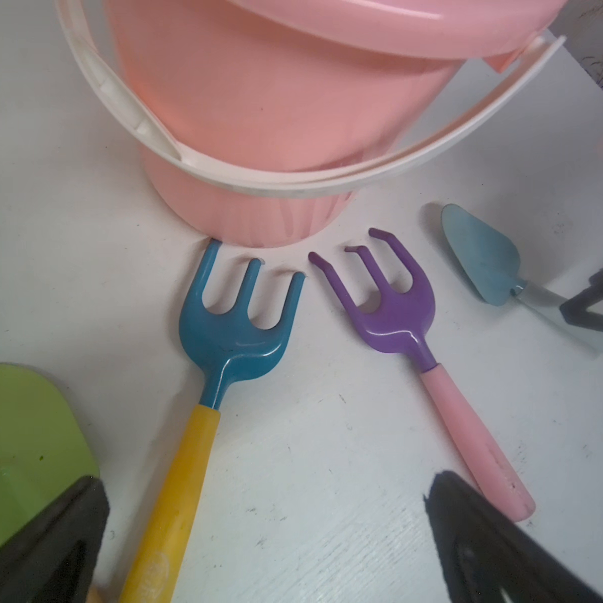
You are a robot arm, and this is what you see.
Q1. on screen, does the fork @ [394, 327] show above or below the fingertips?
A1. Above

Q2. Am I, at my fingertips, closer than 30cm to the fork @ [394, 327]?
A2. Yes

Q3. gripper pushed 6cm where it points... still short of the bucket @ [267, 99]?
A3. Yes

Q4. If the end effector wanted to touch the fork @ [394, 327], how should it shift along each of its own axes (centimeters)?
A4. 9.0cm to the right, 4.1cm down, 14.7cm forward

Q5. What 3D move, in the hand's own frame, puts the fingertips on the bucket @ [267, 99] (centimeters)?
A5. 0.1cm to the left, 9.3cm up, 8.0cm forward

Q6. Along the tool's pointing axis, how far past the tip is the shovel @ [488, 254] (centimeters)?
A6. 22.2cm

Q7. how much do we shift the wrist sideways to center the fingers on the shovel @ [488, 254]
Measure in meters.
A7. 0.195m to the right

